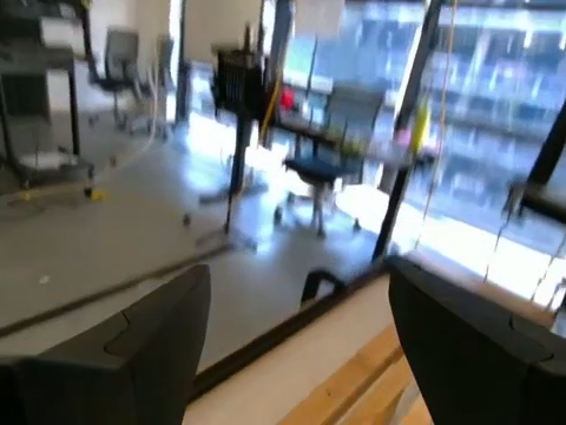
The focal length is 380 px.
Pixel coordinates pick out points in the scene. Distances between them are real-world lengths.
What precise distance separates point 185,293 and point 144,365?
22 mm

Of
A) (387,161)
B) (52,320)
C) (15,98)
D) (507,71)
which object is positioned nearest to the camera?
(52,320)

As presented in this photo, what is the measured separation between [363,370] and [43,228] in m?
2.53

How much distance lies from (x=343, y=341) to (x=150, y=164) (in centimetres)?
342.7

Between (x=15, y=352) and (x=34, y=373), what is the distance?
5.981 ft

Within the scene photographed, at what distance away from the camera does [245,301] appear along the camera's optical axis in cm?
199.4

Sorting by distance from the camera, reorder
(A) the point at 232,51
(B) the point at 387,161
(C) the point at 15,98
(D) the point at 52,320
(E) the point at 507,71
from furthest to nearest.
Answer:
(C) the point at 15,98, (E) the point at 507,71, (A) the point at 232,51, (B) the point at 387,161, (D) the point at 52,320

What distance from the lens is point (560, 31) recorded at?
2.62 m

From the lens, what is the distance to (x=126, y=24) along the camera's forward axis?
3960 mm

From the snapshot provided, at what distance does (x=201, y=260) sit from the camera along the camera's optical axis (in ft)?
7.49

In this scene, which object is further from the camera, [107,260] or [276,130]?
[276,130]

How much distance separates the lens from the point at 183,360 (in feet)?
0.27

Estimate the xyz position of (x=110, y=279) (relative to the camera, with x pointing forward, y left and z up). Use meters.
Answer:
(1.962, 0.920, -0.355)

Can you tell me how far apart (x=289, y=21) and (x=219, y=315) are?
2710 mm

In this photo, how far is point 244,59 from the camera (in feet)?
7.86

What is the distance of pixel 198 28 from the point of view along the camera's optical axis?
3928 mm

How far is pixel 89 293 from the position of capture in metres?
1.83

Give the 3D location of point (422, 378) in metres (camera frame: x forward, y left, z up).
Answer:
(0.089, -0.032, -0.038)

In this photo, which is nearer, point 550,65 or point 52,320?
point 52,320

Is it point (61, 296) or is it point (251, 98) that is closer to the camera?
point (61, 296)

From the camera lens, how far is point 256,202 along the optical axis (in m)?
3.22

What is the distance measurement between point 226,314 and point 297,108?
1.84m

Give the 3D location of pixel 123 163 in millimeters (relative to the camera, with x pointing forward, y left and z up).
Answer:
(3556, 1533, 469)
